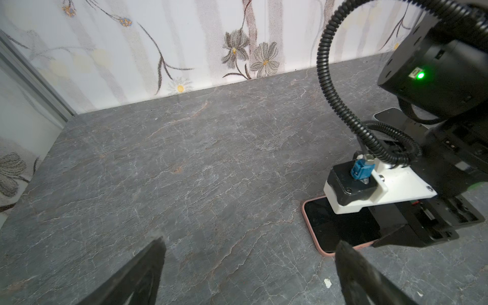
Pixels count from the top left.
In the approach direction, what's the distance between the fingertips and the salmon-pink phone case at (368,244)?
A) 5.6 centimetres B) 23.1 centimetres C) 14.4 centimetres D) 9.0 centimetres
D)
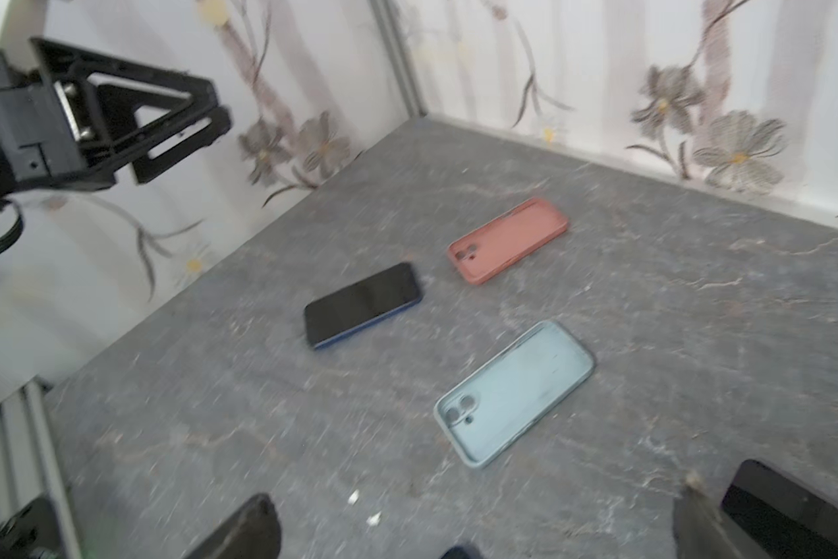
In the approach direction, what's the distance between the fingertips and the pale phone case at (487,411)?
A) 41.6 centimetres B) 26.1 centimetres
B)
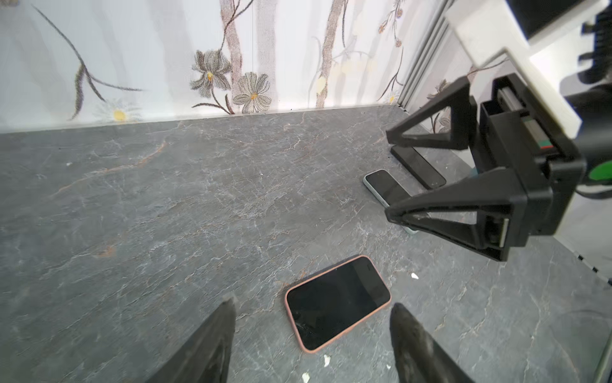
In the approach direction, what's the distance between the fingertips and the salmon-pink phone case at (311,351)?
A) 8.3 centimetres B) 3.9 centimetres C) 1.9 centimetres D) 0.9 centimetres
A)
